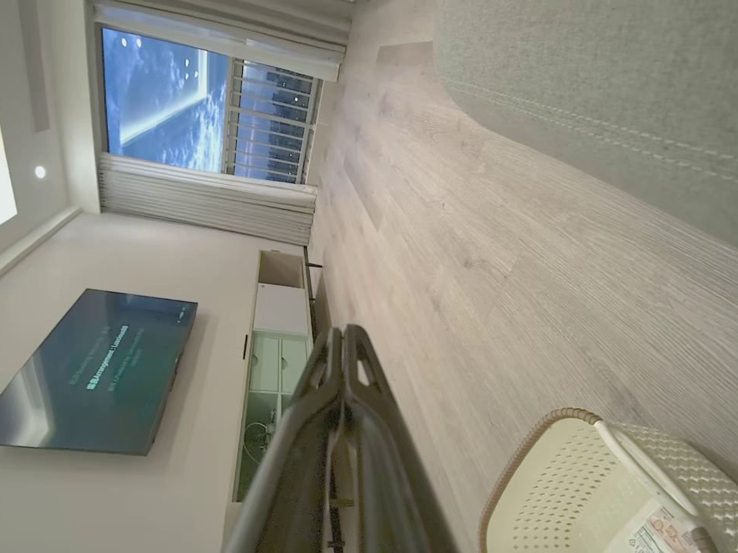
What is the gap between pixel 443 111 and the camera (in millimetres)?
1206

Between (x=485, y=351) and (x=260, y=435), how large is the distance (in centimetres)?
117.3

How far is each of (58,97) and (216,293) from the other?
7.626ft

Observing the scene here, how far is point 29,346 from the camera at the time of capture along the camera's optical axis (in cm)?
195.4

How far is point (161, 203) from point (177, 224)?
24.3cm

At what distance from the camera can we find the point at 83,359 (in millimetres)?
1834

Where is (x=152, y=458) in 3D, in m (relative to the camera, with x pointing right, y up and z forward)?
(-0.939, -0.797, 1.588)

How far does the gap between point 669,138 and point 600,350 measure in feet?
1.404

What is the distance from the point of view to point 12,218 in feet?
9.039

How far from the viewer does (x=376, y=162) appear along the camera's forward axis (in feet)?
6.116

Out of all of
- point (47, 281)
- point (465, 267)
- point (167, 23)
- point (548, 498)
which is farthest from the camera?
point (167, 23)

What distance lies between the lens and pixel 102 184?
134.40 inches

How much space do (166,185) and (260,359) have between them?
2512 millimetres

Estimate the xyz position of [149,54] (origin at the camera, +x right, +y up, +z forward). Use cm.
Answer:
(-197.1, 200.9, 325.9)

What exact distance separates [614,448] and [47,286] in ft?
10.381

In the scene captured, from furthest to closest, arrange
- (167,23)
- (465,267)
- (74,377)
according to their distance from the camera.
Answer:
(167,23), (74,377), (465,267)

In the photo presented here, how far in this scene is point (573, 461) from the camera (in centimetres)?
49.4

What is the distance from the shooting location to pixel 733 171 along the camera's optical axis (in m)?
0.199

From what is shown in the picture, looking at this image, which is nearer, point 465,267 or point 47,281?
point 465,267

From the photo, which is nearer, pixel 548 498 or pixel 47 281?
pixel 548 498

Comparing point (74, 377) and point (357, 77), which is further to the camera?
point (357, 77)

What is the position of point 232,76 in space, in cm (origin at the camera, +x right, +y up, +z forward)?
(-125.0, 184.1, 341.1)

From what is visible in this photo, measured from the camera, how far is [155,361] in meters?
1.985
